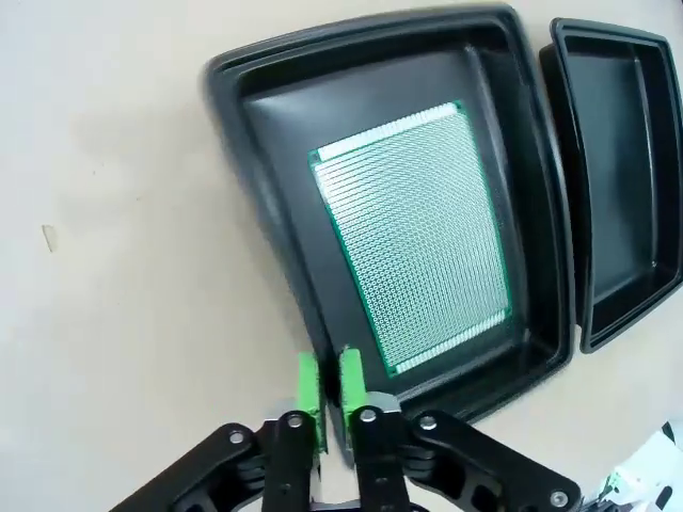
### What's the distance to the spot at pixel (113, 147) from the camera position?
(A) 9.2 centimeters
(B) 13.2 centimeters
(B)

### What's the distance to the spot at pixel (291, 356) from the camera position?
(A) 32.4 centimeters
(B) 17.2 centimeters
(B)

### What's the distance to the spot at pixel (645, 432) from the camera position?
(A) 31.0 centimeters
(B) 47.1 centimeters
(A)

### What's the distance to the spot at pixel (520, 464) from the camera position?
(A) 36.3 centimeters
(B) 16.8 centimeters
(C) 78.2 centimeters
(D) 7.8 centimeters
(D)

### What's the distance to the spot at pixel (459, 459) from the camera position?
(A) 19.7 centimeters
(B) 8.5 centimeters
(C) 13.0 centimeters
(B)

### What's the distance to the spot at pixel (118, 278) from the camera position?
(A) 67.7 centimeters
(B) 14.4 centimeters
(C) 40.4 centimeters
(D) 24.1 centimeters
(B)

